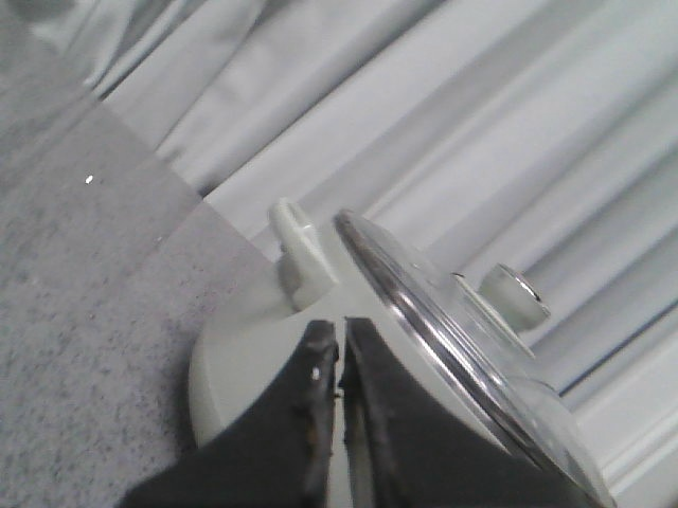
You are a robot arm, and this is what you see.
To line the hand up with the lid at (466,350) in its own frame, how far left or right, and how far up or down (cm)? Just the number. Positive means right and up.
[6.0, -6.3]
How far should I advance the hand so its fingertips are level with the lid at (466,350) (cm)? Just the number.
10.8
